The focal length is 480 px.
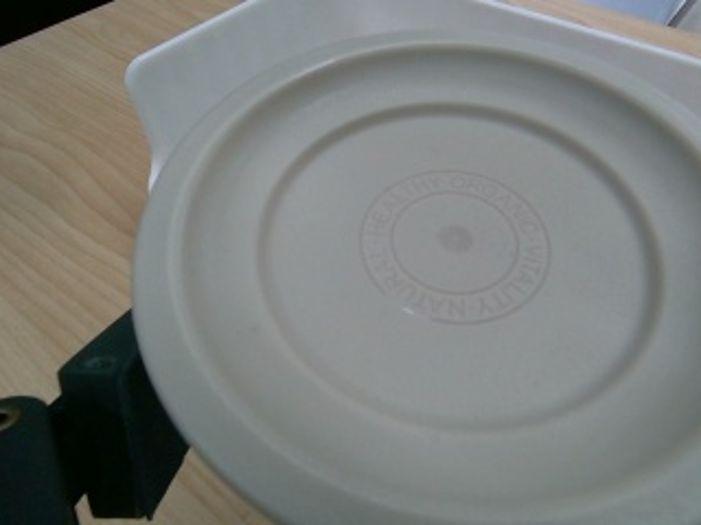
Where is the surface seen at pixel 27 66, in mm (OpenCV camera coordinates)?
(-239, -146, 370)

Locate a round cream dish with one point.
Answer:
(461, 239)

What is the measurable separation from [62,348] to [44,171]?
0.131m

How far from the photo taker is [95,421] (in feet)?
0.230

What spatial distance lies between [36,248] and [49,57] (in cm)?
20.4

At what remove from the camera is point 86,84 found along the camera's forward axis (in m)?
0.348

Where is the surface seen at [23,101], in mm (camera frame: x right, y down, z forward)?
(-223, -110, 341)

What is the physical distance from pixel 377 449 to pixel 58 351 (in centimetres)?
20.1

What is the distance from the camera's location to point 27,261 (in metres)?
0.247

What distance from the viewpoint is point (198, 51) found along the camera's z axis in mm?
197

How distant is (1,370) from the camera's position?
0.210m

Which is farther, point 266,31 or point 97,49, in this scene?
point 97,49

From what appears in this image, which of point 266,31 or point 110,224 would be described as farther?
point 110,224

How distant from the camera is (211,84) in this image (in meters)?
0.207

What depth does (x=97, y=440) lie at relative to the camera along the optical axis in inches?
2.79

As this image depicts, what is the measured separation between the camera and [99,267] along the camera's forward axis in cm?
24.0

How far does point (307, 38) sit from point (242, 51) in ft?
0.124
